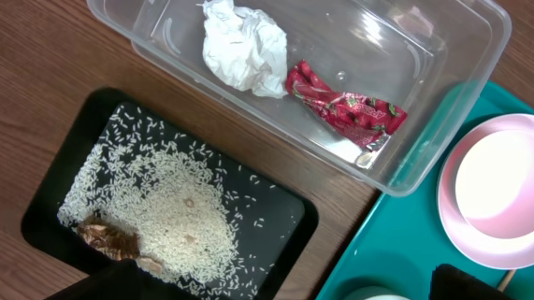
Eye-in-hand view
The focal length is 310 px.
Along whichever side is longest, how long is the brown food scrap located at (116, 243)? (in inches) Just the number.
2.8
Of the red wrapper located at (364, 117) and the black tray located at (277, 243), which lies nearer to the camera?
red wrapper
